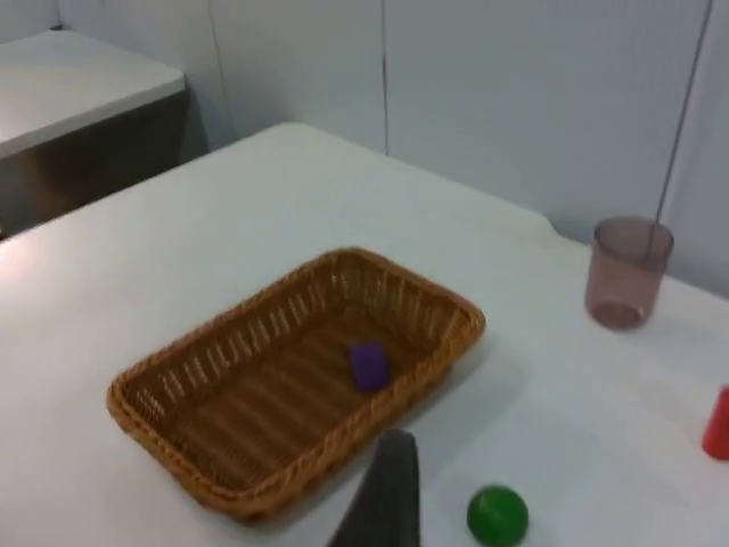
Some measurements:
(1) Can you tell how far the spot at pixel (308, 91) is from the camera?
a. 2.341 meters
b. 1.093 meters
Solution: b
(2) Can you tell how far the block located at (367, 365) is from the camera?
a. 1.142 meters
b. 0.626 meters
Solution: b
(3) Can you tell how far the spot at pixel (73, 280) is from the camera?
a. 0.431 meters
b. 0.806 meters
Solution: b
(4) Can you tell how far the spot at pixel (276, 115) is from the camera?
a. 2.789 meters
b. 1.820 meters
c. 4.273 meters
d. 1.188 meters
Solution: d
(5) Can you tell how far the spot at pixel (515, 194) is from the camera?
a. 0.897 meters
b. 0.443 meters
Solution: a
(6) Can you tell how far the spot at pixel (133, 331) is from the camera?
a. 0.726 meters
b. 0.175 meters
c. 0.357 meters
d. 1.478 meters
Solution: a
